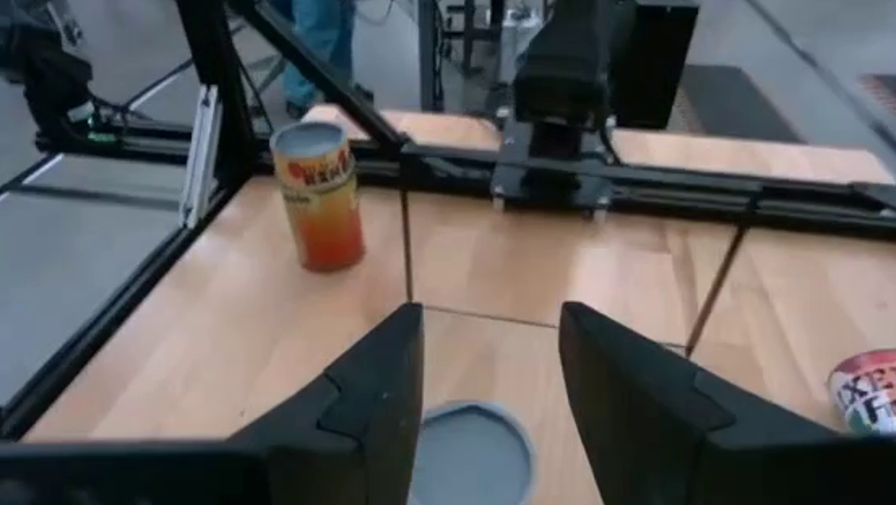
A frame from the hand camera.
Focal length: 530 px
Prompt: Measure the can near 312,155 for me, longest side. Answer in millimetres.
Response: close to 134 millimeters

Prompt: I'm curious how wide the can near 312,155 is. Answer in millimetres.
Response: Somewhere near 61 millimeters.

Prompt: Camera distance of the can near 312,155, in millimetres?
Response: Approximately 416 millimeters.

